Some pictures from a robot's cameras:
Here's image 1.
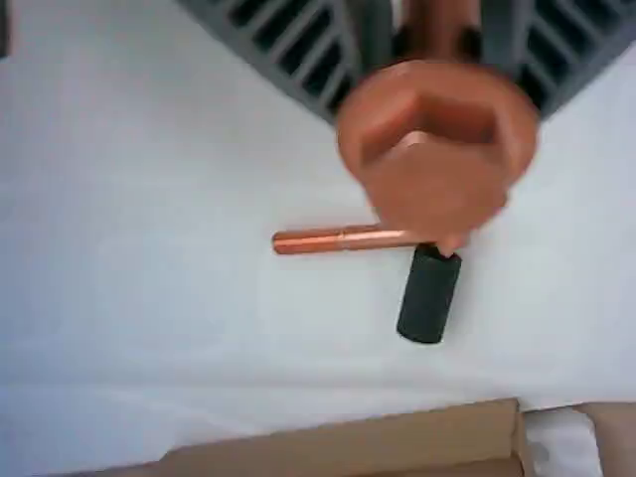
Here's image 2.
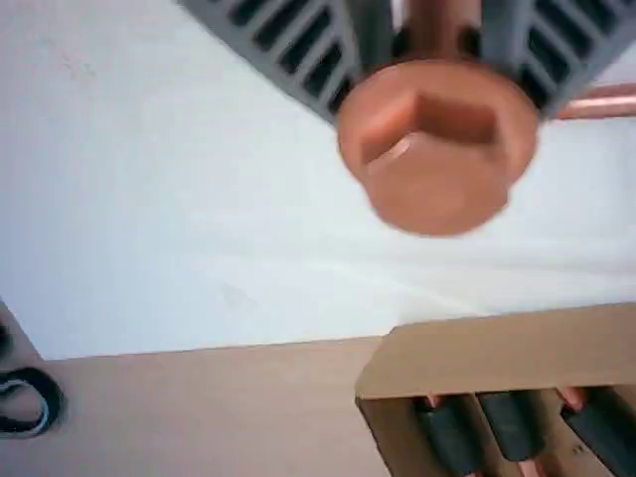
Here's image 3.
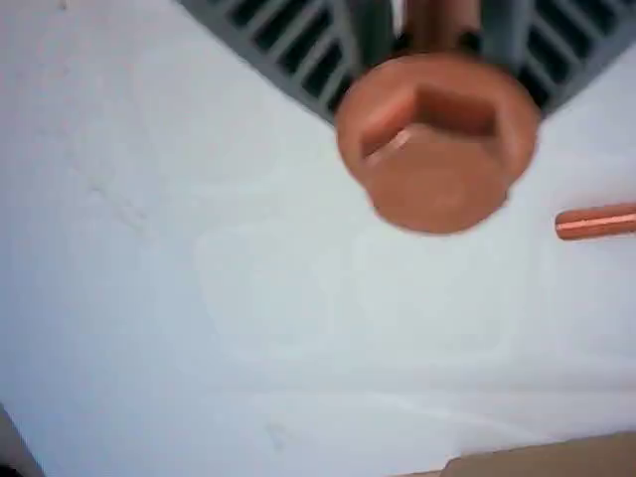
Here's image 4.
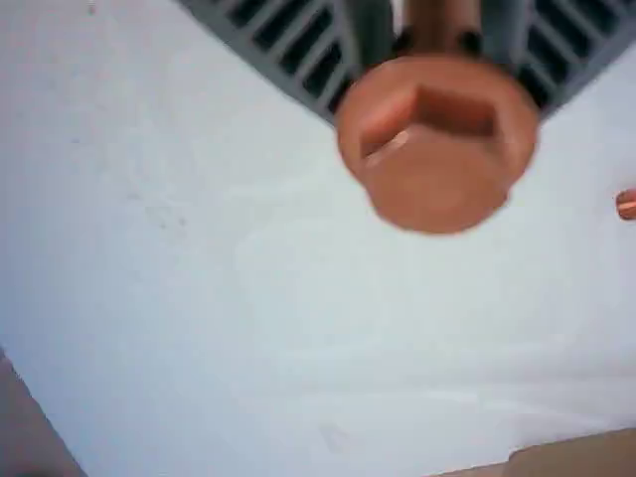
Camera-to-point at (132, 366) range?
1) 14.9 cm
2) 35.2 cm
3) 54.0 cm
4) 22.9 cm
4
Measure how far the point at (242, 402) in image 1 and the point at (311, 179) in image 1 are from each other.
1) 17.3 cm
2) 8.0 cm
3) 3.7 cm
1
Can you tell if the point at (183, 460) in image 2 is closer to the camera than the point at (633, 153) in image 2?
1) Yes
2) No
2
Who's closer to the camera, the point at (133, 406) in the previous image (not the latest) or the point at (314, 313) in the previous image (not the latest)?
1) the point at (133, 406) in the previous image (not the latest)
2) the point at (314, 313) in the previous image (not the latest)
1
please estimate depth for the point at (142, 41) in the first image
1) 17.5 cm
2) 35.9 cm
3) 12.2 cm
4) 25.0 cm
2
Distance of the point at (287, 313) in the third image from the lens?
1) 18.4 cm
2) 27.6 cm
2
